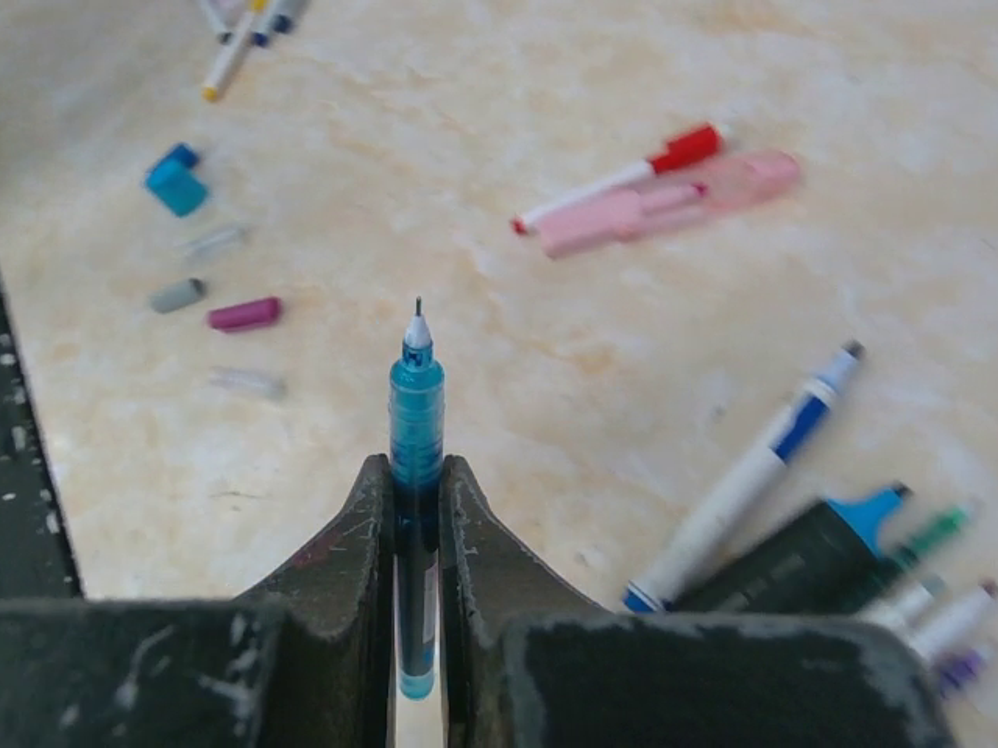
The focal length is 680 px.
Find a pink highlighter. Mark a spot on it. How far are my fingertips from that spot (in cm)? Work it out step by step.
Where the fingertips would meet: pixel (423, 472), depth ≈ 14.9 cm
Pink highlighter: pixel (682, 198), depth ≈ 31.3 cm
Ahead = object depth - fingertip depth = 31.3 - 14.9 = 16.4 cm
Right of the fingertips ≈ 11.6 cm
Down from the fingertips ≈ -10.4 cm
Total distance = √(ahead² + right² + down²) = √(16.4² + 11.6² + (-10.4)²) = 22.6 cm
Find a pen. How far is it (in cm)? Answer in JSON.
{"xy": [710, 522], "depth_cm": 25.4}
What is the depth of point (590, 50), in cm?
37.5
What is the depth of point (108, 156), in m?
0.473
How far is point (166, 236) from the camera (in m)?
0.425
